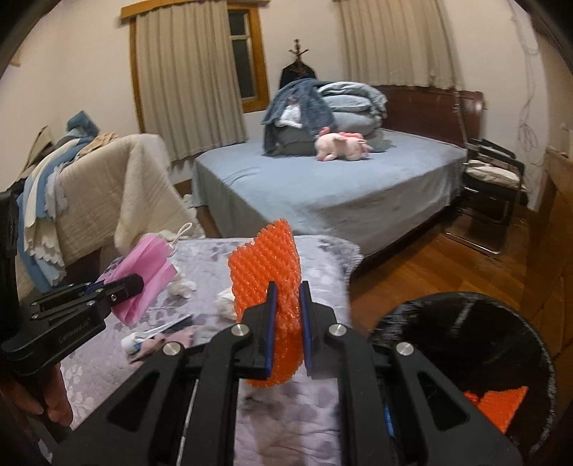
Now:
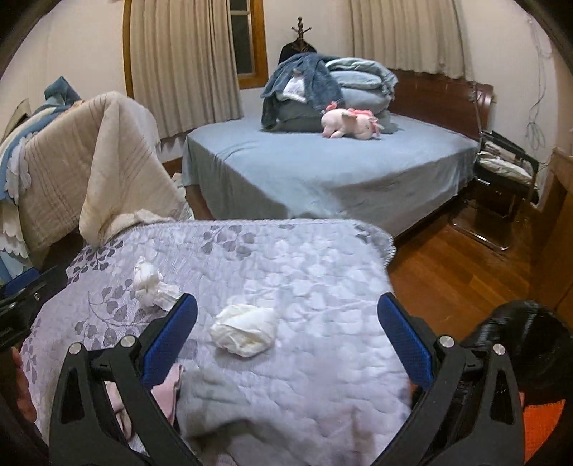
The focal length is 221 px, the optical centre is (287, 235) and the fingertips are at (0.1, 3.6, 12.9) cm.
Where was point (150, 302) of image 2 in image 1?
[175, 291]
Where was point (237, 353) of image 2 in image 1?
[229, 318]
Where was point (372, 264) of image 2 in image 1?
[327, 266]
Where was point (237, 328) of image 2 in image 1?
[230, 299]
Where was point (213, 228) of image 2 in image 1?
[219, 243]
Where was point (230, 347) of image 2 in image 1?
[225, 313]
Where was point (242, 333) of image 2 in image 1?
[233, 302]
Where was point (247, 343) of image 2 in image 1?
[235, 309]
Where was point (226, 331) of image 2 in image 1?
[224, 302]
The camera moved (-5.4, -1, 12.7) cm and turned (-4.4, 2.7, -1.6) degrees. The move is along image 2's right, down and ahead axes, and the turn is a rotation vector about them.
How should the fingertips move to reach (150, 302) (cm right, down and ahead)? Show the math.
Same point in image 1: (175, 291)
Lens distortion: too large to triangulate
Depth by eye ≈ 20.7 cm
Right of the camera ≈ -15.7 cm
Down from the camera ≈ 7.7 cm
Offset = (right, down, depth) − fingertips = (-15.7, 7.7, 20.7) − (0.1, 3.6, 12.9) = (-15.8, 4.1, 7.8) cm
Would the fingertips close on that exact spot? no
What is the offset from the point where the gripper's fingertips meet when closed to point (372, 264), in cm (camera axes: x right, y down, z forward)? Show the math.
Same point in image 1: (327, 266)
Lens distortion: too large to triangulate
Depth by eye ≈ 25.8 cm
Right of the camera ≈ 10.6 cm
Down from the camera ≈ 3.7 cm
Offset = (right, down, depth) − fingertips = (10.6, 3.7, 25.8) − (0.1, 3.6, 12.9) = (10.5, 0.1, 12.9) cm
Would the fingertips close on that exact spot? no
